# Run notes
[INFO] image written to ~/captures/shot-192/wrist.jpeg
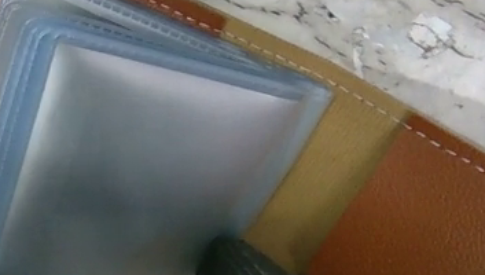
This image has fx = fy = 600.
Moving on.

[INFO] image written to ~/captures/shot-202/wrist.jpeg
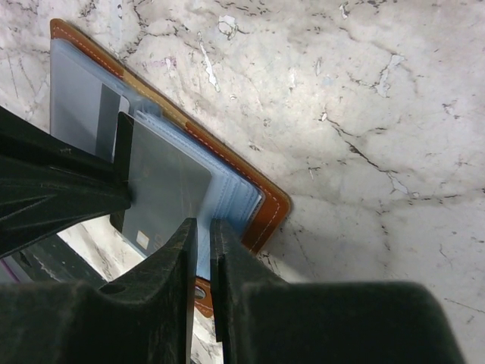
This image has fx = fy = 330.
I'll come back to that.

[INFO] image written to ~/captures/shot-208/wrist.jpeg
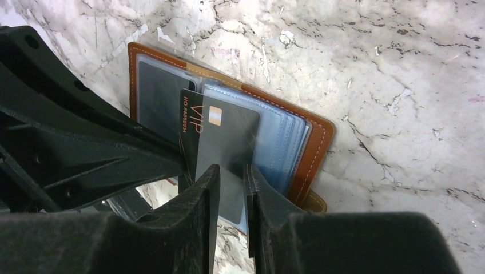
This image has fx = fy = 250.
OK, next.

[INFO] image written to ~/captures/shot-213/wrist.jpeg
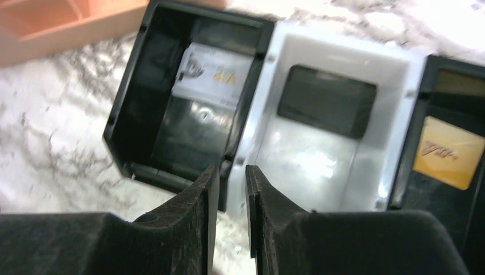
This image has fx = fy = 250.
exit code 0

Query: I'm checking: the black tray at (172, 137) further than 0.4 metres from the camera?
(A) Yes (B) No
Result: (B) No
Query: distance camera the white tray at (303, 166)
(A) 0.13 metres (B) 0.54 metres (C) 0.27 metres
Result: (C) 0.27 metres
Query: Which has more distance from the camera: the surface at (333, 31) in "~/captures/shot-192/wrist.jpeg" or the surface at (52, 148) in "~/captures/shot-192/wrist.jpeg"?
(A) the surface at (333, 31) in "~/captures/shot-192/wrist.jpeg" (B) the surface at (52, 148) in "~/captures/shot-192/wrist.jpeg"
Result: (A) the surface at (333, 31) in "~/captures/shot-192/wrist.jpeg"
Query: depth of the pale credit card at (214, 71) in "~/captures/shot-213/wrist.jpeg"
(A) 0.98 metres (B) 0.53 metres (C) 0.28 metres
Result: (C) 0.28 metres
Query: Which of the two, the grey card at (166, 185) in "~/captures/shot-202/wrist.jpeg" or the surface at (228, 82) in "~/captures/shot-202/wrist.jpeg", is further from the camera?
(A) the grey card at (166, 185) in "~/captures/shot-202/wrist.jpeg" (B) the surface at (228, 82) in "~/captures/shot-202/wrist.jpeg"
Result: (A) the grey card at (166, 185) in "~/captures/shot-202/wrist.jpeg"
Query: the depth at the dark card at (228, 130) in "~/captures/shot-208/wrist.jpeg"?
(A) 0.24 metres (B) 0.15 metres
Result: (B) 0.15 metres
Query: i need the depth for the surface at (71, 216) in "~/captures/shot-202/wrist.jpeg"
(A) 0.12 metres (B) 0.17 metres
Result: (B) 0.17 metres
